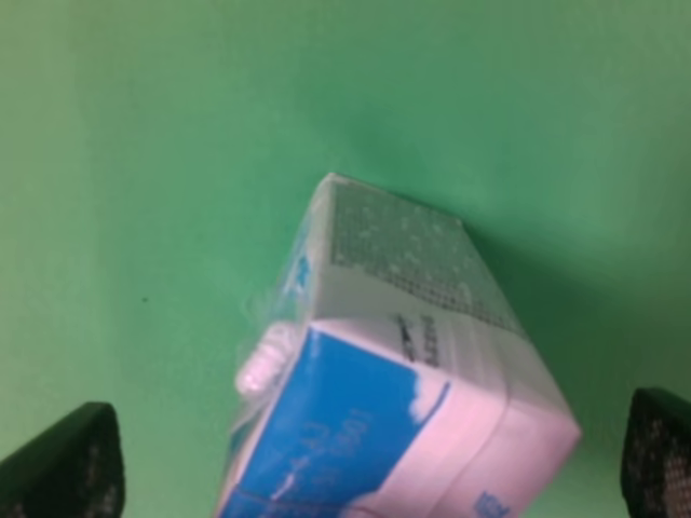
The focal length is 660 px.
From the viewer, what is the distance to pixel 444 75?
7.30 inches

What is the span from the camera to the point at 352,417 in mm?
88

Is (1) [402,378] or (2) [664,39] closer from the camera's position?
(1) [402,378]

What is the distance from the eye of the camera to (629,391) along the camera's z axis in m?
0.22

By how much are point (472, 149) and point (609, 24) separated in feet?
0.16

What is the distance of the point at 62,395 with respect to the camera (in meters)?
0.21

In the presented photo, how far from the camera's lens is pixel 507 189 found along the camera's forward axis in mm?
196

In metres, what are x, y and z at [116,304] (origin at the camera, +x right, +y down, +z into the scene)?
(-0.070, 0.014, 0.201)

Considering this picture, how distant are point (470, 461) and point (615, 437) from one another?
15.6cm

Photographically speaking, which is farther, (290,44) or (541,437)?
(290,44)

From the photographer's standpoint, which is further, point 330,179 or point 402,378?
point 330,179

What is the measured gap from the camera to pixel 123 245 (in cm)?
19.6

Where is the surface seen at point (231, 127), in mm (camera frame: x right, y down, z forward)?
(-33, -37, 187)

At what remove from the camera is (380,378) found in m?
0.09

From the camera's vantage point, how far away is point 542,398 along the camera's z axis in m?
0.09

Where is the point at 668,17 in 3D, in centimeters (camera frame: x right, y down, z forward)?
(8.9, -6.7, 18.3)

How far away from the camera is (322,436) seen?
0.09m

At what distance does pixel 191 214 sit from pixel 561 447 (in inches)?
5.25

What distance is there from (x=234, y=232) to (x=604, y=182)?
0.363 feet

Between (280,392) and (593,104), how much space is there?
0.14 meters

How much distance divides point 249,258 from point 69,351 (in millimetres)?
63
